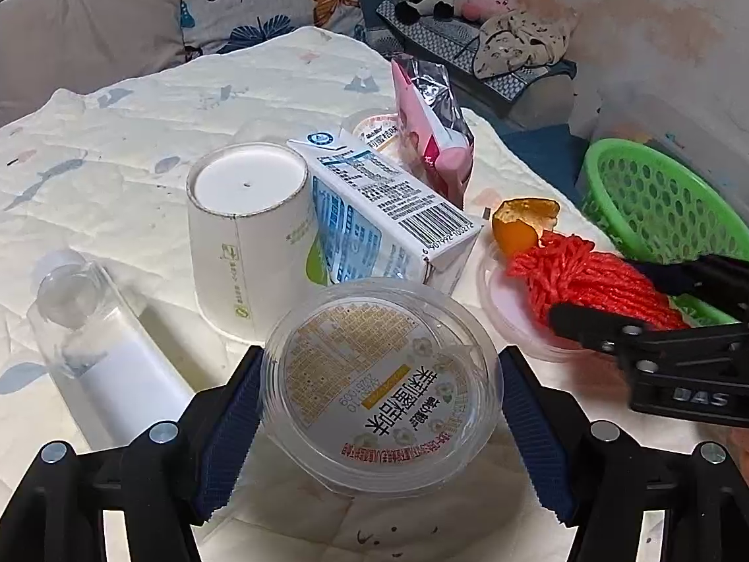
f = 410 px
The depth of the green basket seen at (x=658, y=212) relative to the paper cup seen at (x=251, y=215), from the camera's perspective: farther.
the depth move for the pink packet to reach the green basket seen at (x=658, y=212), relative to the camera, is farther
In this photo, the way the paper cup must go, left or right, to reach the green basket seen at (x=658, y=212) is right.
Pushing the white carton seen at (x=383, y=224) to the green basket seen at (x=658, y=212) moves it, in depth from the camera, farther
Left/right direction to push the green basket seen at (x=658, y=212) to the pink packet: left.
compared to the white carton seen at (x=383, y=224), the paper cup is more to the left in this shot.
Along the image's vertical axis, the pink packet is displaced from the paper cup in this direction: up.
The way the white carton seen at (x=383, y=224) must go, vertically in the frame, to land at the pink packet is up.
